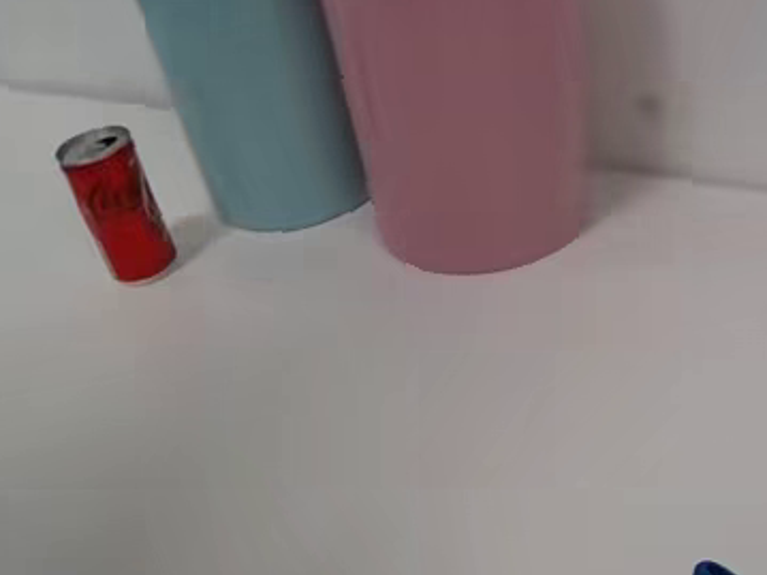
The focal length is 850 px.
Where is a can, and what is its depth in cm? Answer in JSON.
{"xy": [118, 204], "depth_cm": 57.3}
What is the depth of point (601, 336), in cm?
48.0
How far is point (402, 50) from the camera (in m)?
0.47
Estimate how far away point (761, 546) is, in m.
0.36
